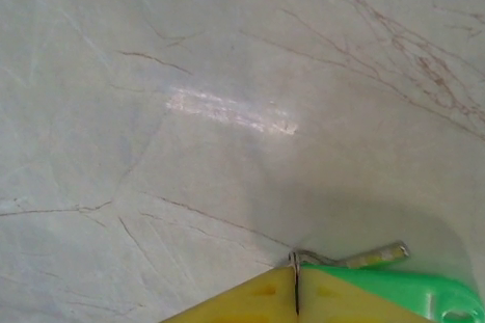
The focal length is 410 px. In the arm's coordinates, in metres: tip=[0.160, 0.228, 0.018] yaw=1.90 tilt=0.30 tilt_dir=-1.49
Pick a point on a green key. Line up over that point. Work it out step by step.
Green key: at (420, 294)
Going straight down, the gripper lands at: (308, 261)
Gap right in the picture ≈ 0.026 m
Gap up in the picture ≈ -0.001 m
Picture right, in the arm's axes = (cos(yaw), sin(yaw)) = (cos(1.90), sin(1.90)) = (-0.323, 0.946)
Picture up, in the arm's axes = (-sin(yaw), cos(yaw)) = (-0.946, -0.323)
Move = gap right * picture right + gap up * picture up = 0.026 * (-0.323, 0.946) + (-0.001) * (-0.946, -0.323) = (-0.007, 0.025) m
Target = tip + move = (0.160, 0.228) + (-0.007, 0.025) = (0.153, 0.253) m
Distance to move = sqrt((-0.007)^2 + 0.025^2) = 0.026 m
Lined up already (within 0.02 m)? 0.026 >= 0.02, so no
